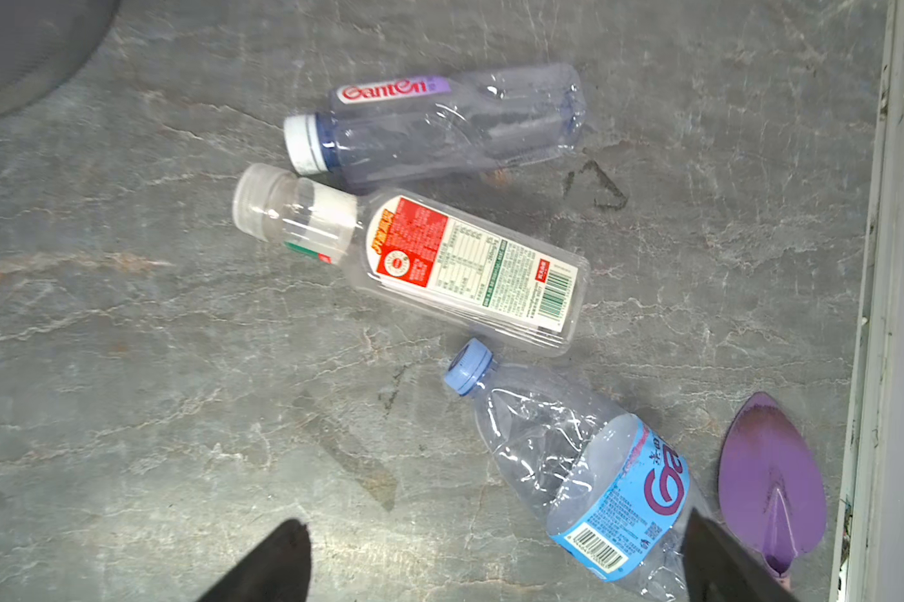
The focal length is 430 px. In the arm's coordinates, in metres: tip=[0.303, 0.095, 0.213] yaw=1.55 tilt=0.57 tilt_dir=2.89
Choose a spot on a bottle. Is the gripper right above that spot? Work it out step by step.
Bottle: pixel (599, 478)
Where the gripper would land: (448, 401)
Error right in the image ~ 0.086 m
Error up in the image ~ -0.037 m
Image right, in the arm's axes = (cos(yaw), sin(yaw)) = (cos(1.55), sin(1.55)) = (0.021, 1.000)
Image up, in the arm's axes = (-sin(yaw), cos(yaw)) = (-1.000, 0.021)
Move = error right * image right + error up * image up = 0.086 * (0.021, 1.000) + (-0.037) * (-1.000, 0.021) = (0.039, 0.085) m
Goal = tip + move = (0.303, 0.095) + (0.039, 0.085) = (0.342, 0.180) m
Length of the move = sqrt(0.039**2 + 0.085**2) = 0.094 m
Lined up (within 0.02 m)? 0.094 >= 0.02, so no
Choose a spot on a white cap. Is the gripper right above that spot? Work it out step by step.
White cap: pixel (302, 142)
Where the gripper would land: (448, 401)
Error right in the image ~ -0.087 m
Error up in the image ~ 0.147 m
Image right, in the arm's axes = (cos(yaw), sin(yaw)) = (cos(1.55), sin(1.55)) = (0.021, 1.000)
Image up, in the arm's axes = (-sin(yaw), cos(yaw)) = (-1.000, 0.021)
Move = error right * image right + error up * image up = -0.087 * (0.021, 1.000) + 0.147 * (-1.000, 0.021) = (-0.149, -0.084) m
Goal = tip + move = (0.303, 0.095) + (-0.149, -0.084) = (0.154, 0.011) m
Length of the move = sqrt((-0.149)**2 + (-0.084)**2) = 0.171 m
Lined up (within 0.02 m)? 0.171 >= 0.02, so no
